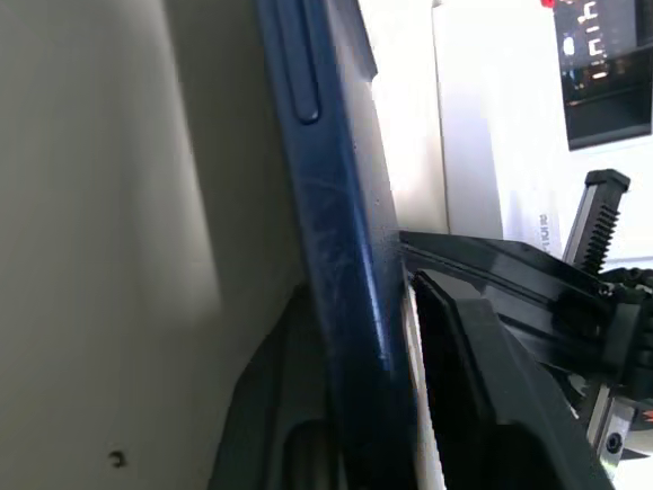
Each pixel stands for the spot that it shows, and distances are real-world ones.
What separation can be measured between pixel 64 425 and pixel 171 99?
2.42 inches

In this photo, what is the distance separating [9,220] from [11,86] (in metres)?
0.021

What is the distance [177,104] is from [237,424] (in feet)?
0.205

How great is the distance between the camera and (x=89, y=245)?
7.4 centimetres

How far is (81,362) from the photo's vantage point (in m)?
0.072

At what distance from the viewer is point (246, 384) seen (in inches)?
2.55

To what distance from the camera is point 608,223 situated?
0.147 metres

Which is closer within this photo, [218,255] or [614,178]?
[218,255]

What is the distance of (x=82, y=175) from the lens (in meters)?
0.073

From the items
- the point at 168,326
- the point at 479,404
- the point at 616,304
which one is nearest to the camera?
the point at 479,404

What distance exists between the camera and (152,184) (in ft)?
0.263

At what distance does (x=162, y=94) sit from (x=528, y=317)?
11.4cm

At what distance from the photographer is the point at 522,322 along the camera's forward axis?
0.425ft

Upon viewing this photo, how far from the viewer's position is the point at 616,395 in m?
0.127

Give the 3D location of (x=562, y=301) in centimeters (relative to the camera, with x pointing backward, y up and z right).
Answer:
(-13.5, -1.8, 7.3)

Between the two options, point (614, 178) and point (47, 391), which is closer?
point (47, 391)

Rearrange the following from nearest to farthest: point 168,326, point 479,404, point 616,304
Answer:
point 479,404 → point 168,326 → point 616,304

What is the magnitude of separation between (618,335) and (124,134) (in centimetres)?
14.0

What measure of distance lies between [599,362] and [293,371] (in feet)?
0.358

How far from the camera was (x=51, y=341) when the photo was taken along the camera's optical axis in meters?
0.069

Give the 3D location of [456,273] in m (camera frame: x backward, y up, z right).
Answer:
(-0.120, -0.008, 0.035)

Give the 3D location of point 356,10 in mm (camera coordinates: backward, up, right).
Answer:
(-78, 42, 5)
